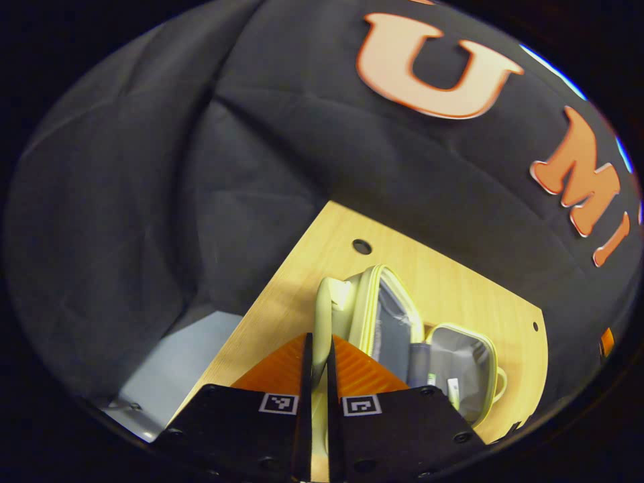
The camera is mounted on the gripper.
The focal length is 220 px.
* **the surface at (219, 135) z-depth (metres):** 0.481
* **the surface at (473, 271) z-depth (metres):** 0.600
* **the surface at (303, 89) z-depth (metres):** 0.355
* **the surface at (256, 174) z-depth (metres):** 0.578
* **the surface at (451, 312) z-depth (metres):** 0.459
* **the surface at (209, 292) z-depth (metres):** 0.836
